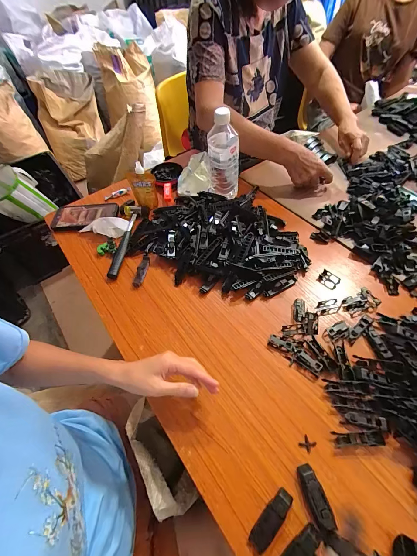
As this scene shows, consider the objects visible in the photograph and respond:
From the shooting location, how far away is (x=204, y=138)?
0.896 m

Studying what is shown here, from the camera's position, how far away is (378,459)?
356 mm

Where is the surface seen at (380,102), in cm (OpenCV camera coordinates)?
(63.5, -65.0, 97.0)

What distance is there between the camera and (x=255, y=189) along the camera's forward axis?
0.700 metres

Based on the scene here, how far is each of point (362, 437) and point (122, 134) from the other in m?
1.542

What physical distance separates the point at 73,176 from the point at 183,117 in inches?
46.56

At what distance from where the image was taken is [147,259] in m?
0.586

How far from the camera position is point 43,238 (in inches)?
48.98

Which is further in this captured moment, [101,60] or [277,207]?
[101,60]

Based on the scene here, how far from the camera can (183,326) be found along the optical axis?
1.604 ft

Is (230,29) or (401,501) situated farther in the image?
(230,29)

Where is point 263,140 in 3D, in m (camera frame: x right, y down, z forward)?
(0.130, -0.325, 0.622)

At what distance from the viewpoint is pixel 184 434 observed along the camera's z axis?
0.383 meters

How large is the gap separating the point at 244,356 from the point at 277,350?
0.192 ft

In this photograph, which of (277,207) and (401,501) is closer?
(401,501)

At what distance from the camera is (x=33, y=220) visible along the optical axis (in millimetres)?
1174

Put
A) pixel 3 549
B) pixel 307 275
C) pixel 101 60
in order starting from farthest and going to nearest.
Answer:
1. pixel 101 60
2. pixel 307 275
3. pixel 3 549

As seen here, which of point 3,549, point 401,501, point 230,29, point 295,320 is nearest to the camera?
point 3,549

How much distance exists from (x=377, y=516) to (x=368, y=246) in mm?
442

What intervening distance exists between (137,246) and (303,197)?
448 millimetres

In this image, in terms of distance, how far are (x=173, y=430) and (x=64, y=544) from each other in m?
0.165

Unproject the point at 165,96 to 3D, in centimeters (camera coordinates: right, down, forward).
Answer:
(-17.0, -71.9, 104.0)

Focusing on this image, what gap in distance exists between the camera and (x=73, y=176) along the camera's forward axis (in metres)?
1.927
